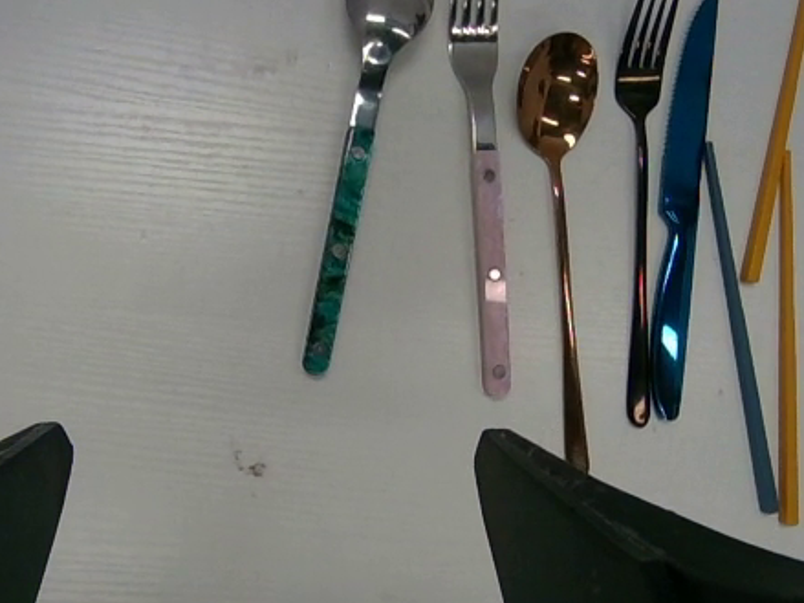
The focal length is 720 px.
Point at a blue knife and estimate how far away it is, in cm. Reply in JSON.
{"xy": [684, 220], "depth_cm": 34.8}
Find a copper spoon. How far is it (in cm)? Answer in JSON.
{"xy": [557, 98], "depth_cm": 32.3}
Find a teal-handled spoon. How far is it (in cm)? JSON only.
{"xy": [352, 202], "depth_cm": 32.6}
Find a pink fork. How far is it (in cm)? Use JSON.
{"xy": [489, 220], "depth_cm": 33.6}
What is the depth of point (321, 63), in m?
0.334
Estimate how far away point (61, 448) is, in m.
0.148
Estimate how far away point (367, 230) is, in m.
0.336
